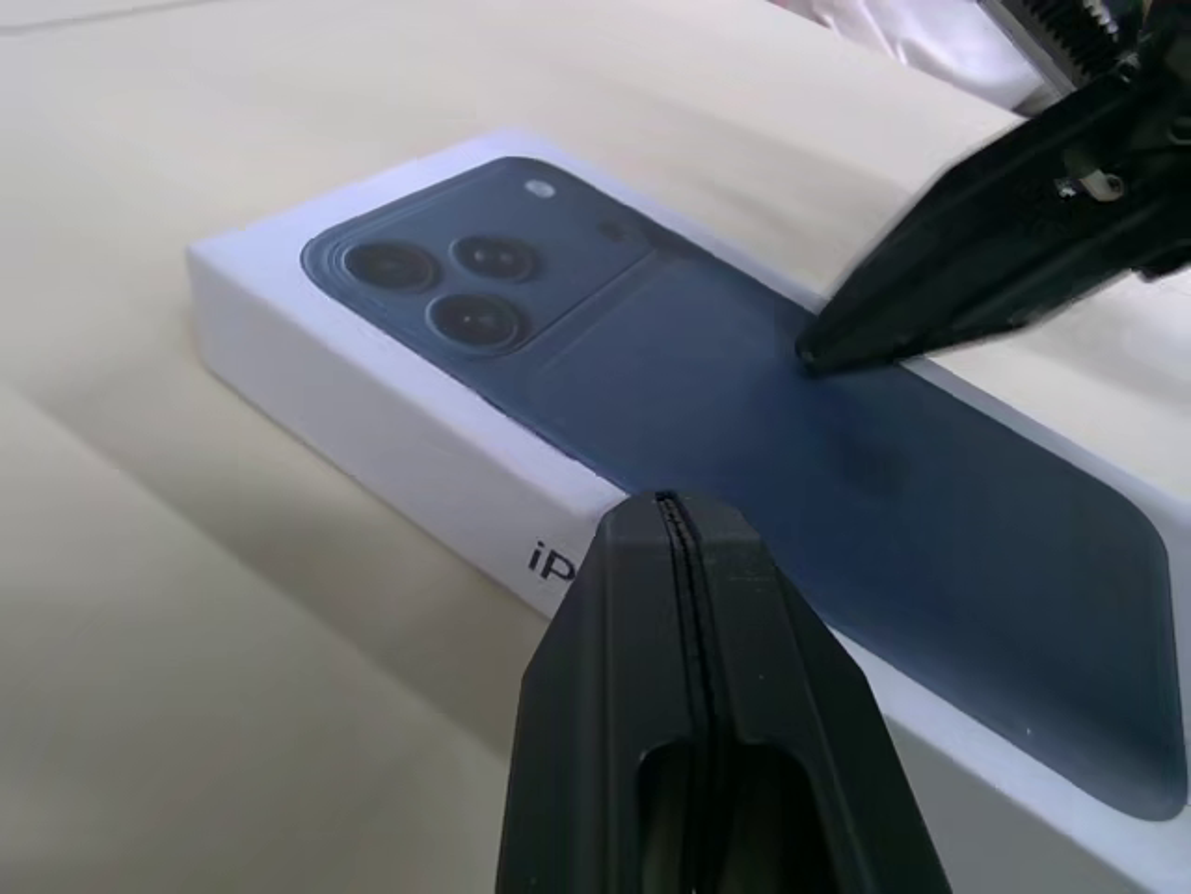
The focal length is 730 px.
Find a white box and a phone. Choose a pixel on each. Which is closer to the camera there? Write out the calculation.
White box: at (423, 442), depth ≈ 10.6 cm
Phone: at (548, 265), depth ≈ 13.4 cm
Depths: 10.6 < 13.4
Answer: white box
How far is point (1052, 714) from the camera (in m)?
0.096
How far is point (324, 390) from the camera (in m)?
0.112
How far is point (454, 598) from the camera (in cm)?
11.2
